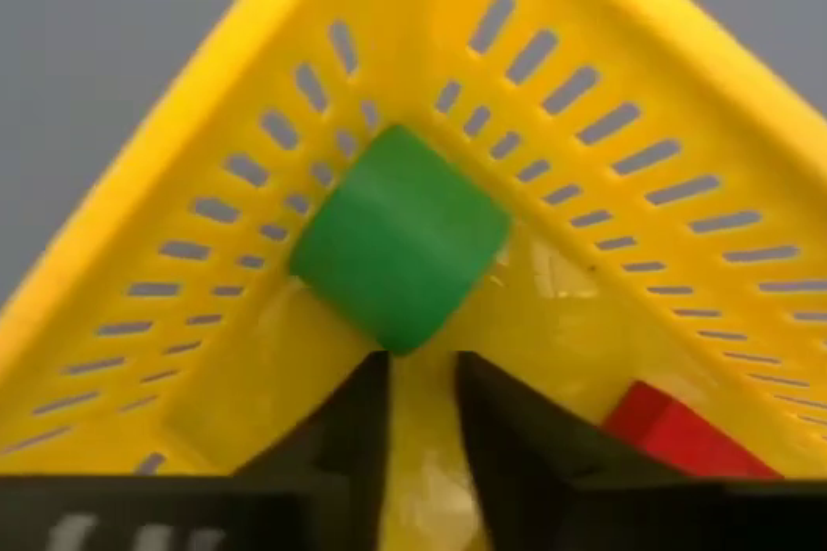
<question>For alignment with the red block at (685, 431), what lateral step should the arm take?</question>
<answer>Roughly 5.8 centimetres right for the red block at (685, 431).</answer>
